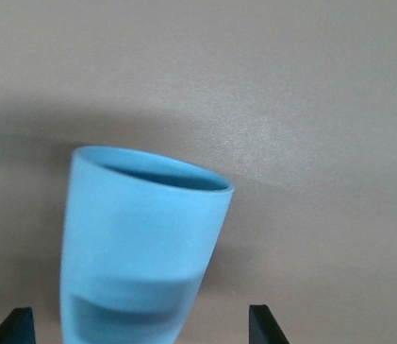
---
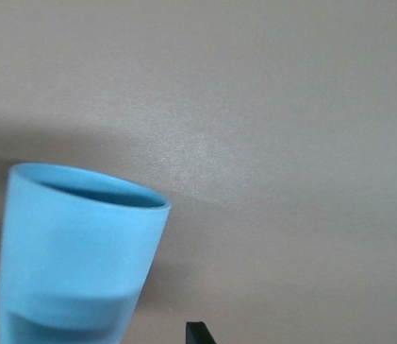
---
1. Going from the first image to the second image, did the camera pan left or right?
Right.
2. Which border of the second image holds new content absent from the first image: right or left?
Right.
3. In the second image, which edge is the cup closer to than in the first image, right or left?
Left.
